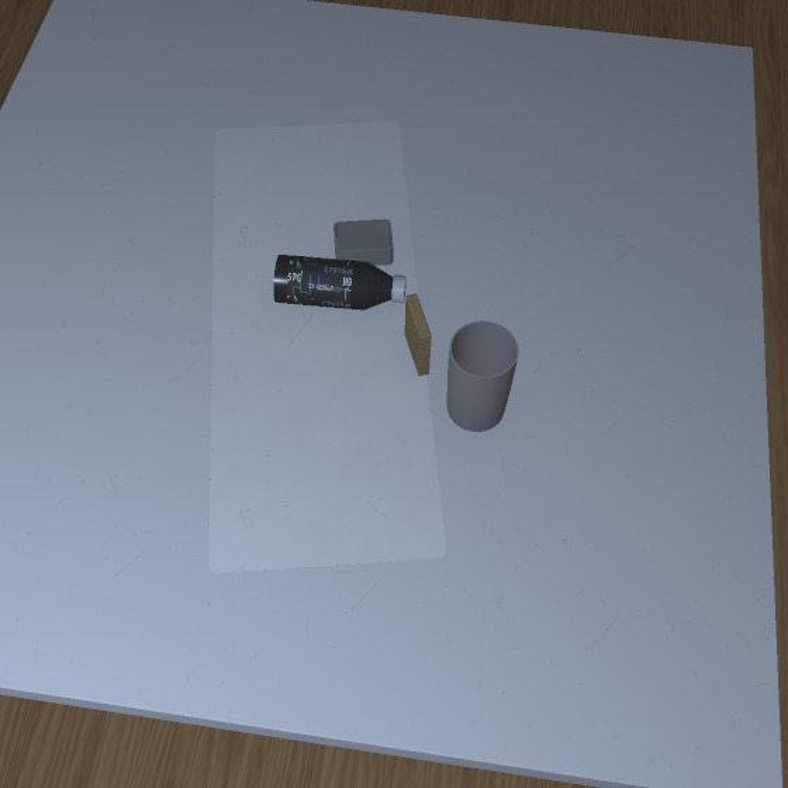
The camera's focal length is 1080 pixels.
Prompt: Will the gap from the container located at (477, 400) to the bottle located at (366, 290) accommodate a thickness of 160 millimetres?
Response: no

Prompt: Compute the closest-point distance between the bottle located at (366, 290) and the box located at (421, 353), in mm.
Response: ~26 millimetres

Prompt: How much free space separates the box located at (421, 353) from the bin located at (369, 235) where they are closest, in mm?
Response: ~98 millimetres

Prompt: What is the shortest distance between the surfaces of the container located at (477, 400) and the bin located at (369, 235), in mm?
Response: ~177 millimetres

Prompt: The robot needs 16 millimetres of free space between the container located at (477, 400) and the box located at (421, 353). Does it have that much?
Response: yes

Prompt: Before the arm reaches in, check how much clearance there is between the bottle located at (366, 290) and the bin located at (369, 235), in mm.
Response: ~17 millimetres

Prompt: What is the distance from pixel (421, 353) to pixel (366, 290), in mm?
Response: ~99 millimetres

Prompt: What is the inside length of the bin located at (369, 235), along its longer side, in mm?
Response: ~61 millimetres

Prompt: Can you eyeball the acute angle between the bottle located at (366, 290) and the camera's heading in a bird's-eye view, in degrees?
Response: ~85°

